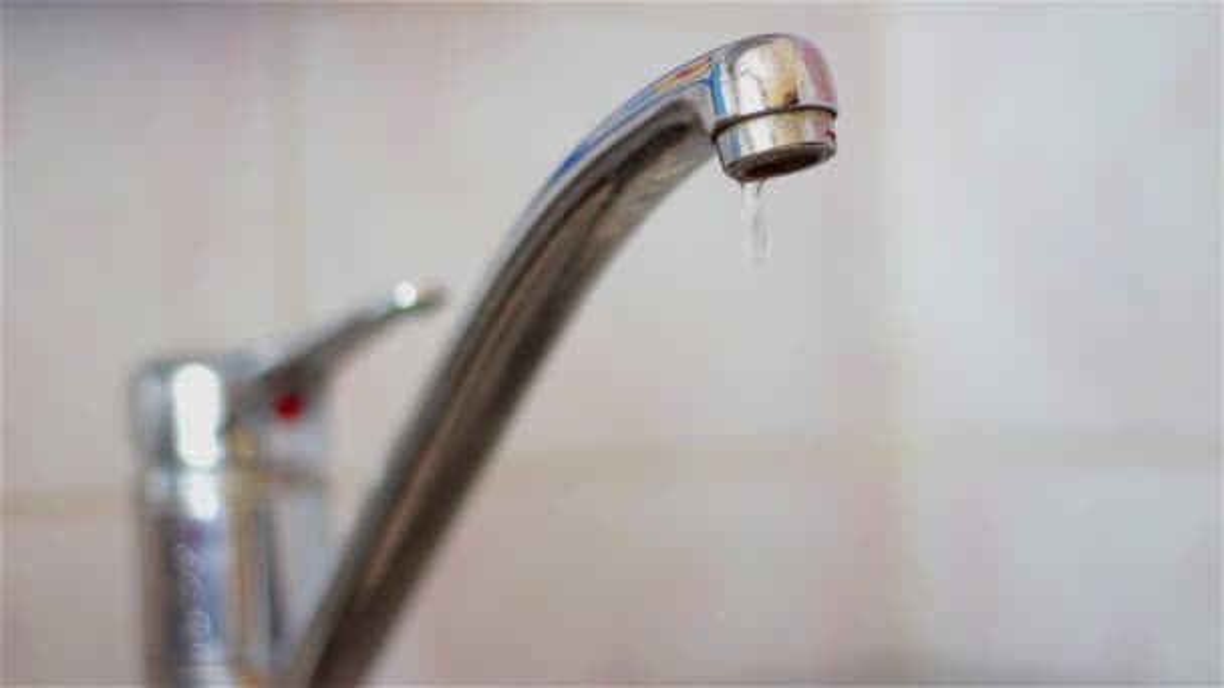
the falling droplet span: 1.8 cm
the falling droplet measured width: 0.4 cm
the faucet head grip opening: 2.5 cm
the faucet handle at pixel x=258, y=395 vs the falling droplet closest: the falling droplet
